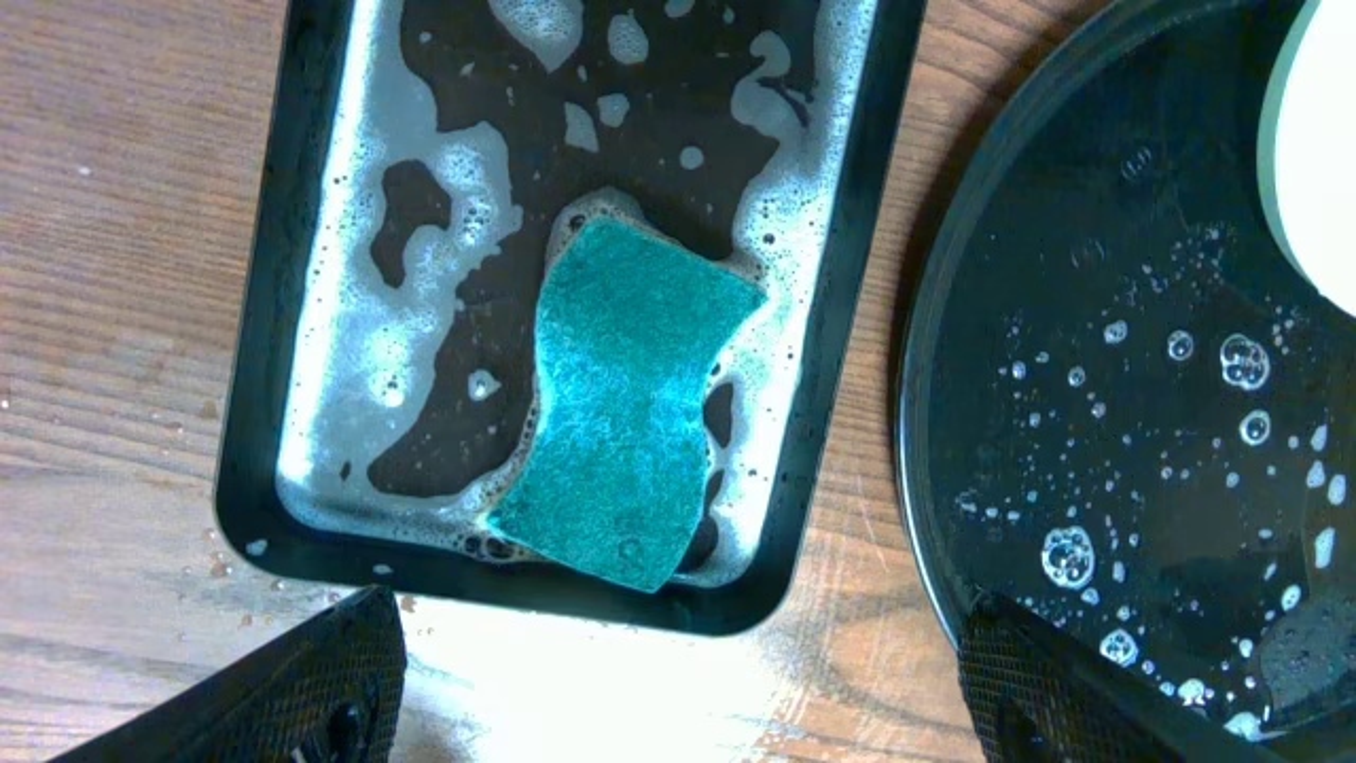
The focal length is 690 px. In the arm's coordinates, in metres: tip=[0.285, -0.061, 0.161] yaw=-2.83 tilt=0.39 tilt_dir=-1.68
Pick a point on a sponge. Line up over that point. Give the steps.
Sponge: at (628, 403)
Where the gripper would land: (612, 439)
Offset right in the picture ≈ 0.005 m
Offset up in the picture ≈ 0.012 m
Picture right, in the arm's axes = (cos(yaw), sin(yaw)) = (cos(-2.83), sin(-2.83)) = (-0.952, -0.307)
Picture up, in the arm's axes = (-sin(yaw), cos(yaw)) = (0.307, -0.952)
Move = offset right × picture right + offset up × picture up = 0.005 × (-0.952, -0.307) + 0.012 × (0.307, -0.952) = (-0.001, -0.013) m
New position = tip + move = (0.285, -0.061) + (-0.001, -0.013) = (0.284, -0.074) m
Distance to move = √((-0.001)² + (-0.013)²) = 0.013 m
Lined up before moving (within 0.02 m)? 0.013 < 0.02, so yes
